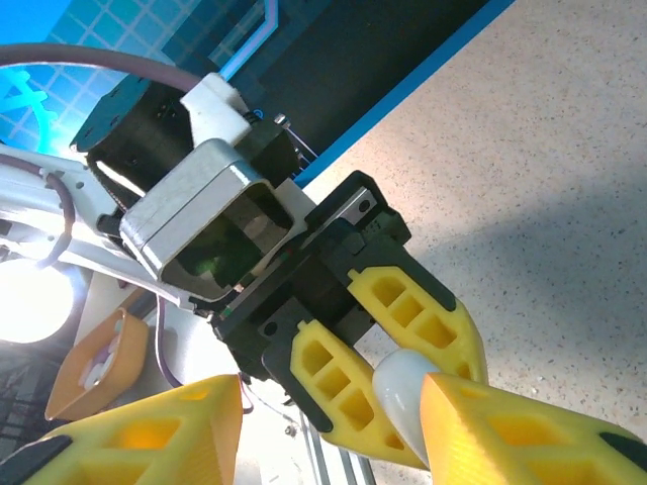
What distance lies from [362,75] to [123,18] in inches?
14.28

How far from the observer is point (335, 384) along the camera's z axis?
0.140 metres

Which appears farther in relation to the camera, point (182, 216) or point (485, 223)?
point (485, 223)

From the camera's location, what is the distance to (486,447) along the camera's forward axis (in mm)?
60

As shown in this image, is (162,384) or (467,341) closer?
(467,341)

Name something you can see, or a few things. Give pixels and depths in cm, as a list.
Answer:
- white pebble-shaped charging case (402, 389): 11.7 cm

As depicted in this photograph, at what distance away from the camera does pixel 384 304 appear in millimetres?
144

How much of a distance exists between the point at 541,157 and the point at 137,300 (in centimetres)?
78.1

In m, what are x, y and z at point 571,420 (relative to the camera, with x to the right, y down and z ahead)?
(0.042, 0.030, 0.066)

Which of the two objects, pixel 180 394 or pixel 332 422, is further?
pixel 332 422

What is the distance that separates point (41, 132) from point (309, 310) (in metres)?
0.617

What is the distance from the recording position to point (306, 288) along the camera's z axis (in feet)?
0.551

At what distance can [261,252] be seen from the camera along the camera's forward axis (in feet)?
0.450

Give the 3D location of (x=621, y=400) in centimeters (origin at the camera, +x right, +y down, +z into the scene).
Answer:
(20.8, 10.8, 27.5)

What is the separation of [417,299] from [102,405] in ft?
2.635

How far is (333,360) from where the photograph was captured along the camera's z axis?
0.141 meters

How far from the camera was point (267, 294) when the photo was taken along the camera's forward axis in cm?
16.2

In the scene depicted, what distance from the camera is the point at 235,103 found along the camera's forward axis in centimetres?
13.3
